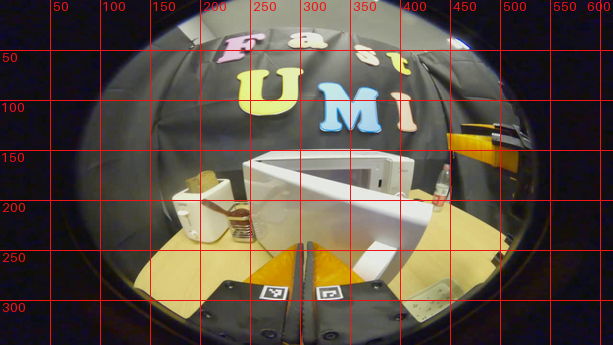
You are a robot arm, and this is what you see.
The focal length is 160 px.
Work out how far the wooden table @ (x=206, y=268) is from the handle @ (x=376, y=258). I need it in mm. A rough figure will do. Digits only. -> 410
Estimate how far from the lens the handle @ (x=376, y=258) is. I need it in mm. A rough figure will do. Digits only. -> 92
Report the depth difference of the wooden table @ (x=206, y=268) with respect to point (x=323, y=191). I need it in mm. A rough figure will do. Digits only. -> 110
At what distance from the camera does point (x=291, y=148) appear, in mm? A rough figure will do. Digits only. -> 723
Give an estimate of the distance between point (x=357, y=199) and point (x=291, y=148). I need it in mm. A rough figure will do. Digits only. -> 633
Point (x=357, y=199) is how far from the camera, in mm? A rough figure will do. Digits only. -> 124
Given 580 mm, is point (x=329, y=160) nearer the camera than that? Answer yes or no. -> Yes
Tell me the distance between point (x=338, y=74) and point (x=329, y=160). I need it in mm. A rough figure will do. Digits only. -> 701
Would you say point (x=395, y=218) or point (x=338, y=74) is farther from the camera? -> point (x=338, y=74)
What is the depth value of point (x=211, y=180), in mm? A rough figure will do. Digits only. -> 459
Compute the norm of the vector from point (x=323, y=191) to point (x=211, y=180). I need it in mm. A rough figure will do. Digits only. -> 464
